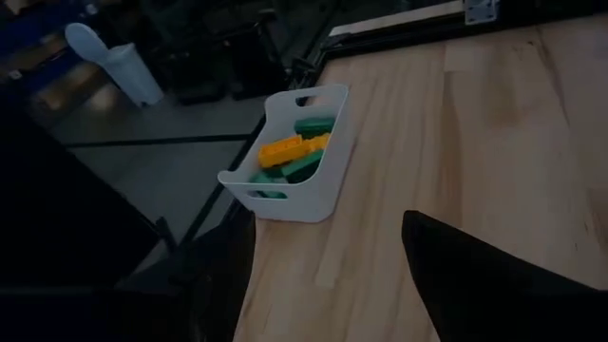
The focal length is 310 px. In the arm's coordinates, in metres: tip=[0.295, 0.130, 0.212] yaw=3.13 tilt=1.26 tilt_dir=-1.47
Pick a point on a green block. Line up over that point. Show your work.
Green block: at (298, 171)
Where the gripper would land: below the image
Error right in the image ≈ -0.077 m
Error up in the image ≈ 0.253 m
Image right, in the arm's axes = (cos(yaw), sin(yaw)) = (cos(3.13), sin(3.13)) = (-1.000, 0.012)
Image up, in the arm's axes = (-sin(yaw), cos(yaw)) = (-0.012, -1.000)
Move = error right · image right + error up · image up = -0.077 · (-1.000, 0.012) + 0.253 · (-0.012, -1.000) = (0.074, -0.254) m
Goal = tip + move = (0.295, 0.130) + (0.074, -0.254) = (0.369, -0.124) m
Length of the move = √(0.074² + (-0.254)²) = 0.265 m
Lined up before moving (within 0.02 m)? 0.265 ≥ 0.02, so no
